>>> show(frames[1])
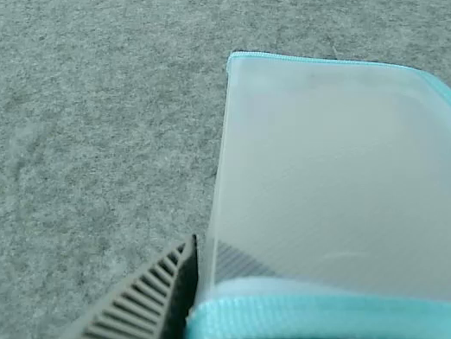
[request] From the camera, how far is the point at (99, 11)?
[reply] 28.3 centimeters
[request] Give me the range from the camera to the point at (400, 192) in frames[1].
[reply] 17.1 centimeters
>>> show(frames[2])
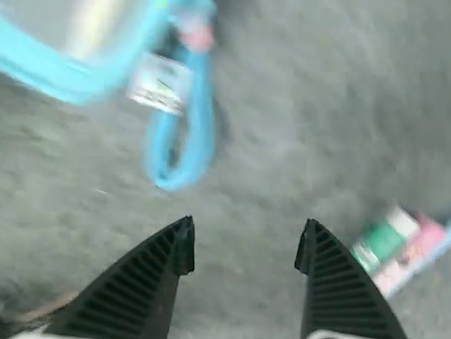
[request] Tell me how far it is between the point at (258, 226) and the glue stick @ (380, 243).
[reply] 8.8 centimeters
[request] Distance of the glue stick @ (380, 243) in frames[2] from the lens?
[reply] 25.4 centimeters
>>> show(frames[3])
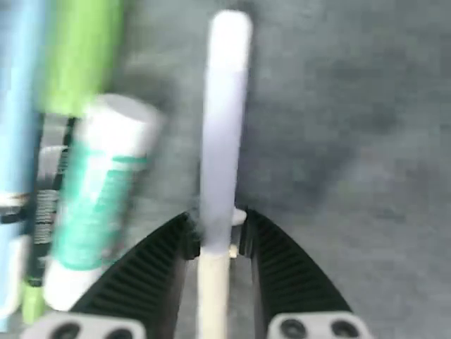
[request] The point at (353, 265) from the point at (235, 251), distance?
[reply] 4.9 centimeters
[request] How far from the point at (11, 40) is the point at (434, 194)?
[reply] 15.0 centimeters
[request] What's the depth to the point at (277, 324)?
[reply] 7.4 centimeters
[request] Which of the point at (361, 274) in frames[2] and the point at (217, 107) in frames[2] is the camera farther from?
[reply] The point at (217, 107) in frames[2]
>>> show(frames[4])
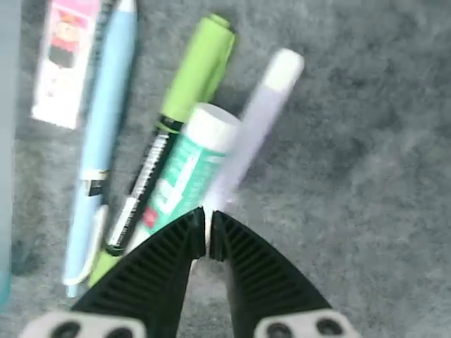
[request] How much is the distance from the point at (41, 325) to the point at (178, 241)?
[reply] 4.7 centimeters
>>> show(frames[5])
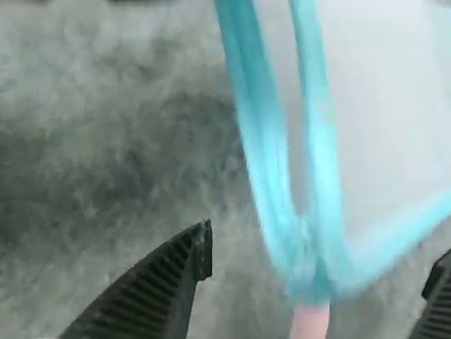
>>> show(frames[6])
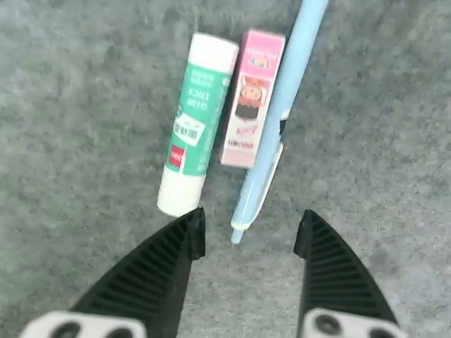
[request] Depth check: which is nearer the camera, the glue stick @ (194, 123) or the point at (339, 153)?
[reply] The glue stick @ (194, 123)
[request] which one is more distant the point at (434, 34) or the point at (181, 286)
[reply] The point at (434, 34)
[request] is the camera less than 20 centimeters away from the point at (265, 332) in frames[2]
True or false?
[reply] False
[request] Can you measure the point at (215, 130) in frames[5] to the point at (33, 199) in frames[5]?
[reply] 10.1 centimeters
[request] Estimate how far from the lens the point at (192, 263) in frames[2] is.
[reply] 13.1 centimeters
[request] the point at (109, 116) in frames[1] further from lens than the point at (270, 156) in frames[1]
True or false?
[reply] True
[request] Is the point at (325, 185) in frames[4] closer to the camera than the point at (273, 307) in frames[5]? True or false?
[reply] True
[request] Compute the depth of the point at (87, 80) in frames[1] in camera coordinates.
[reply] 24.9 centimeters
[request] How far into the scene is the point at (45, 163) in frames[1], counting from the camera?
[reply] 21.9 centimeters
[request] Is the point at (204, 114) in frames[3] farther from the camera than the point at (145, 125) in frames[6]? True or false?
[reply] False
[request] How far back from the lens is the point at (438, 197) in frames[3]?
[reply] 11.7 centimeters
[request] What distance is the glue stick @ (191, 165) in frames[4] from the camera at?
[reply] 12.5 centimeters
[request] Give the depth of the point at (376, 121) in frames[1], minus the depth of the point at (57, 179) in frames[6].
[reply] 3.2 centimeters
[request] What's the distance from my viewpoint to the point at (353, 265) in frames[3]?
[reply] 13.1 centimeters
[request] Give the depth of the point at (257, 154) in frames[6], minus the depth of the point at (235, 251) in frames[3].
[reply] 2.9 centimeters
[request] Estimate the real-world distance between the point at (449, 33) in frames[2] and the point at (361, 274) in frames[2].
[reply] 19.5 centimeters
